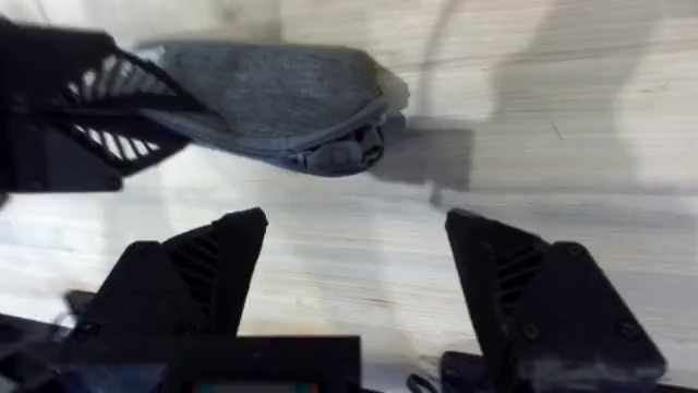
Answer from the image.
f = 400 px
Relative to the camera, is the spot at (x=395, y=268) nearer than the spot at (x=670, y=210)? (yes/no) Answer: No.
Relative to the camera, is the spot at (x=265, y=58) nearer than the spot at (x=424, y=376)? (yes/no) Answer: Yes.
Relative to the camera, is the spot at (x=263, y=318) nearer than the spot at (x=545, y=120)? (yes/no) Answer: No.
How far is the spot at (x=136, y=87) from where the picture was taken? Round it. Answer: The depth of the spot at (x=136, y=87) is 24 cm.
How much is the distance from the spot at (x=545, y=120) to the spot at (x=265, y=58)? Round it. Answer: Straight-line distance, the spot at (x=545, y=120) to the spot at (x=265, y=58): 19 cm.
